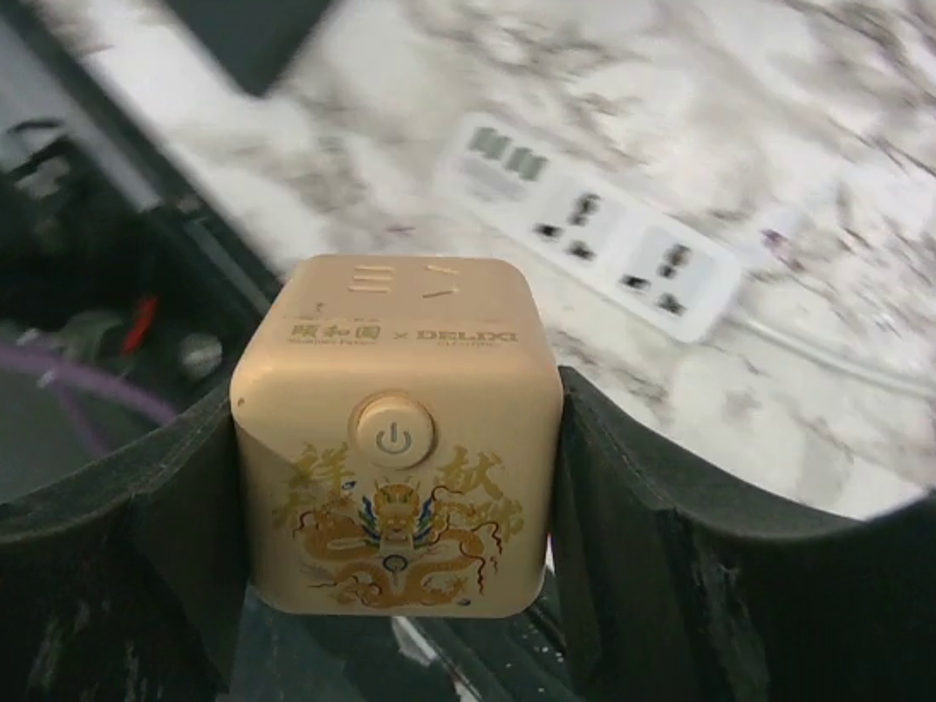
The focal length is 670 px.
To set a block down between the white power strip at pixel (x=654, y=266) and the beige cube adapter at pixel (x=396, y=386) in the image, which side of the beige cube adapter at pixel (x=396, y=386) should it go on, right or left?
A: left
B: right
Answer:
B: right
Which side of the white power strip at pixel (x=654, y=266), right or left from the camera's view, is nearer to the beige cube adapter at pixel (x=396, y=386) for a hand to reach in?
A: right
B: left
Answer:
B: left
If someone wrongly assumed the white power strip at pixel (x=654, y=266) and the beige cube adapter at pixel (x=396, y=386) were equally far from the camera, would they overestimate or underestimate how big the beige cube adapter at pixel (x=396, y=386) is compared with the white power strip at pixel (x=654, y=266)?
A: underestimate
B: overestimate
Answer:
B: overestimate
Switching sharp focus from the white power strip at pixel (x=654, y=266) to the beige cube adapter at pixel (x=396, y=386), should the focus distance move nearer or farther?
A: farther
B: nearer
Answer:
B: nearer
